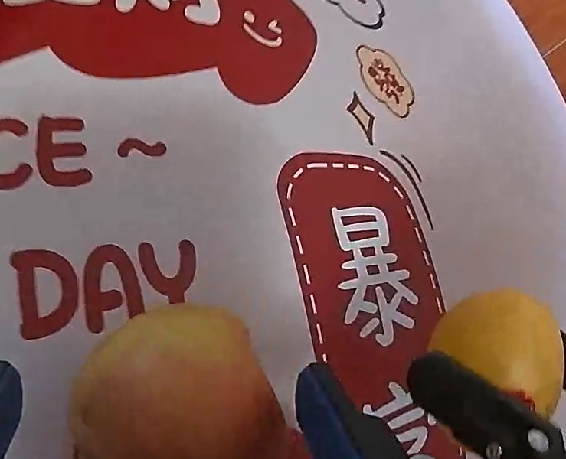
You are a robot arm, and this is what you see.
Operator: What's the distance from my viewpoint to the surface at (67, 268)? Report lengths in centimeters.
Robot: 15.4 centimetres.
Operator: depth from camera for the surface at (415, 349)
Report lengths in centimeters.
Robot: 23.3 centimetres.
Operator: Out of the surface at (240, 198) and the surface at (462, 102), which is closer in?
Robot: The surface at (240, 198).
Operator: distance camera the surface at (113, 364)
Report lengths in centimeters.
Robot: 10.7 centimetres.
Operator: how far away is the surface at (482, 9) from the camera in this shot
Report lengths in centimeters.
Robot: 50.0 centimetres.
Operator: depth from camera for the surface at (289, 308)
Report lengths in centimeters.
Robot: 19.9 centimetres.
